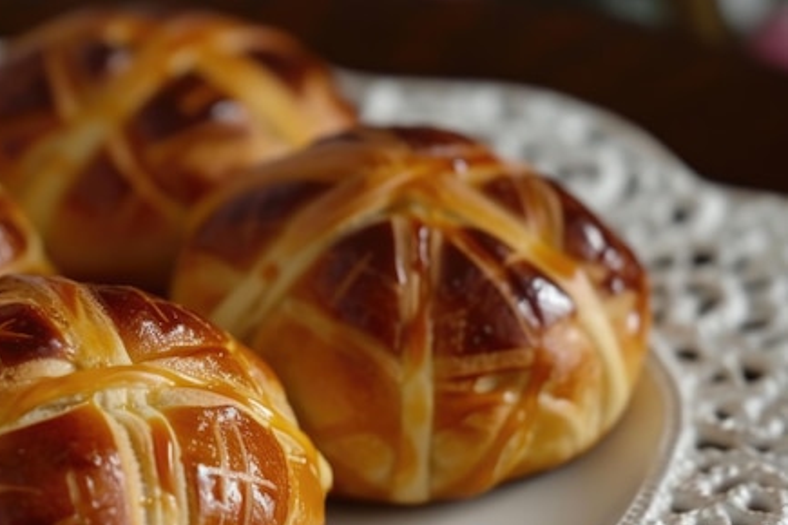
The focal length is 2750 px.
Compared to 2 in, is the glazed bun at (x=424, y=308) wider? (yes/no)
Yes
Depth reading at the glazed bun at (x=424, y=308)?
18.3 in
